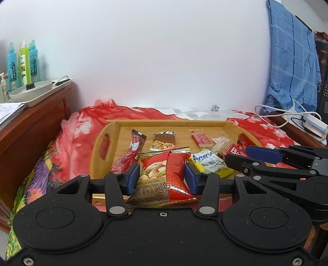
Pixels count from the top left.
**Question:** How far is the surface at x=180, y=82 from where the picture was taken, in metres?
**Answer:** 0.632 metres

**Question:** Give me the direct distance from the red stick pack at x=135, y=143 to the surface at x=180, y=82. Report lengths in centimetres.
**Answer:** 41.4 centimetres

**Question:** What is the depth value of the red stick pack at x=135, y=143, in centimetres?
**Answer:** 31.5 centimetres

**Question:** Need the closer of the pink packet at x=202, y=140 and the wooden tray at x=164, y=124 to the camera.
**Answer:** the pink packet

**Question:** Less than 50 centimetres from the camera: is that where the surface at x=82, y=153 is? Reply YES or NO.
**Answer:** YES

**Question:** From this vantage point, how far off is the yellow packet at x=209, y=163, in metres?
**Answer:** 0.273 metres

